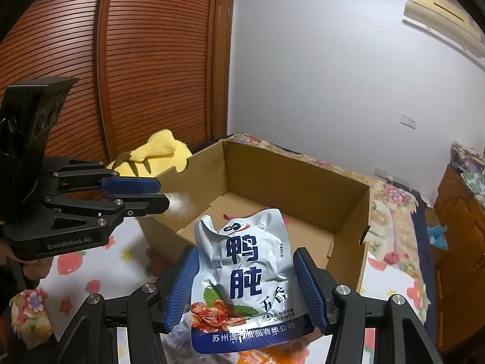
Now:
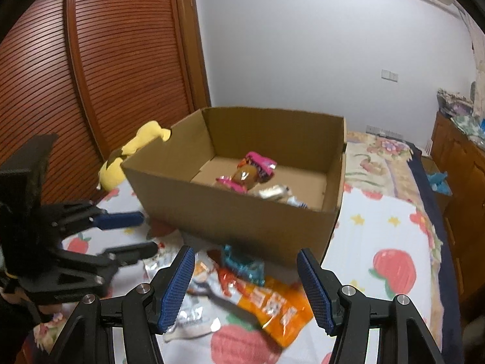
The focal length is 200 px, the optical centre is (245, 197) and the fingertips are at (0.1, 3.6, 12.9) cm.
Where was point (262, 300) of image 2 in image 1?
[258, 363]
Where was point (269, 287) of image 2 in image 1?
[265, 352]
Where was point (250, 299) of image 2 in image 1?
[247, 359]
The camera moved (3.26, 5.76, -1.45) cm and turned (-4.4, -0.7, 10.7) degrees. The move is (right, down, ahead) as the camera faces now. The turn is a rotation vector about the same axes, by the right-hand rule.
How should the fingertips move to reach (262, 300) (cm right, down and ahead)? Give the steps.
Match in image 1: (258, 363)
Lens distortion: too large to triangulate
Depth: about 20.1 cm
Right of the camera: about 1.9 cm
Down from the camera: about 11.5 cm
Offset = (right, down, depth) - fingertips = (1.9, 11.5, 20.1) - (0.1, 3.6, 12.9) = (1.8, 7.9, 7.2) cm
Between the fingers? no
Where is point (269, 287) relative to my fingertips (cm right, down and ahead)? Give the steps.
Match in image 1: (265, 352)
Lens distortion: too large to triangulate
Depth: about 21.6 cm
Right of the camera: about 2.8 cm
Down from the camera: about 10.6 cm
Offset = (right, down, depth) - fingertips = (2.8, 10.6, 21.6) - (0.1, 3.6, 12.9) = (2.7, 7.0, 8.7) cm
Between the fingers? no
